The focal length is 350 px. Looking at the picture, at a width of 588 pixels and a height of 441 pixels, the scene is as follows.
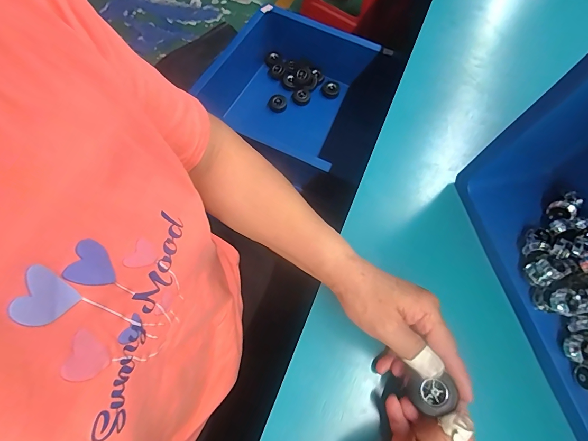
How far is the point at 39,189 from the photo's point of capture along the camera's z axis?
0.591 ft

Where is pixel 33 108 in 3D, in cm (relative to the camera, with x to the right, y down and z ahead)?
(-13.7, -5.9, 18.2)

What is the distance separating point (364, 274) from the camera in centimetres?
30.1

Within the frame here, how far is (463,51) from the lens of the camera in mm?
494

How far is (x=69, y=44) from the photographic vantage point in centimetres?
19.7

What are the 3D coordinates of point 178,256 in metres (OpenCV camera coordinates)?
(-0.088, 0.028, 0.263)

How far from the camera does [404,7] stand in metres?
1.307

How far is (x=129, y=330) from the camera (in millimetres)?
231

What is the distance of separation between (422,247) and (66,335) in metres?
0.399

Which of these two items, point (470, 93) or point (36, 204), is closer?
point (36, 204)

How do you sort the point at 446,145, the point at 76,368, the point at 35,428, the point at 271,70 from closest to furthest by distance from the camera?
the point at 35,428
the point at 76,368
the point at 446,145
the point at 271,70

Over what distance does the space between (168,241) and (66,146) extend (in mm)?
91

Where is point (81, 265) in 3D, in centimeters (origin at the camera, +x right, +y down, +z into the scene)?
(-12.0, 2.6, 19.6)

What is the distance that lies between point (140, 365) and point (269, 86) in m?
0.708

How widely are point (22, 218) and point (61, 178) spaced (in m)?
0.030

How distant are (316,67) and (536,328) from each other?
2.193 feet

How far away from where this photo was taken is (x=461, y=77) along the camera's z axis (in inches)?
18.85

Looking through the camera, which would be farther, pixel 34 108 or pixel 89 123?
pixel 89 123

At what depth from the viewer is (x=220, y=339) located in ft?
1.328

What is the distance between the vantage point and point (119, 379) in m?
0.224

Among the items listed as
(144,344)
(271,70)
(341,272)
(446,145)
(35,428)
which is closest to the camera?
(35,428)

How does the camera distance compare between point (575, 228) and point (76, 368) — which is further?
point (575, 228)

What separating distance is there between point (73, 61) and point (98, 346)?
16.8 centimetres
